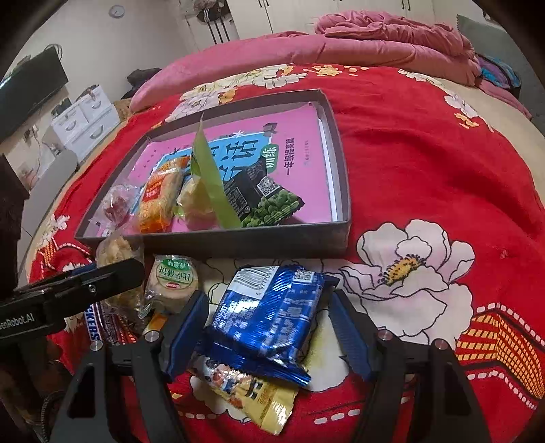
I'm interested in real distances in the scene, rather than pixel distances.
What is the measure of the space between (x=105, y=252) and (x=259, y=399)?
5.64 inches

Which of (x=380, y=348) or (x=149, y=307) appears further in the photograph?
(x=149, y=307)

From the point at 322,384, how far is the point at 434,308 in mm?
74

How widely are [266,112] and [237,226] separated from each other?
214 mm

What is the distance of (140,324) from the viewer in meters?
0.122

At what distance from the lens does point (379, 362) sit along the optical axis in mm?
59

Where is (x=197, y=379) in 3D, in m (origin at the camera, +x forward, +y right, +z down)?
(0.101, -0.044, 0.086)

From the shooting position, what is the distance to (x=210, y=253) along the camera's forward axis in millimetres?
147

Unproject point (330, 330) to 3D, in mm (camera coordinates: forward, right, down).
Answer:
(103, 33, 49)

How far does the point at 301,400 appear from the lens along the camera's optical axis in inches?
3.24

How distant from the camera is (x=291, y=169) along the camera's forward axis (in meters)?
0.182

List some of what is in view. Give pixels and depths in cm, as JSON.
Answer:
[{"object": "shallow grey box", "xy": [218, 244], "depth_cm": 13.5}, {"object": "orange rice-cracker pack", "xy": [158, 201], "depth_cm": 16.7}, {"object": "green pack", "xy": [211, 181], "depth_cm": 12.0}, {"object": "round green-labelled cake", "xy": [174, 283], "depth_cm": 12.5}, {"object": "blue foil pack", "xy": [269, 320], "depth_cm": 9.3}, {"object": "yellow pack", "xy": [252, 395], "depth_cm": 8.0}]

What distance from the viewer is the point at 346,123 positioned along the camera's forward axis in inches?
8.00

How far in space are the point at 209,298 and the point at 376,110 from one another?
27.4cm

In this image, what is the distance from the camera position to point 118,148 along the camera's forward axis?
0.371 meters

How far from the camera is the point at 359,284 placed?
0.358ft

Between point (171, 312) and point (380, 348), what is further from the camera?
point (171, 312)
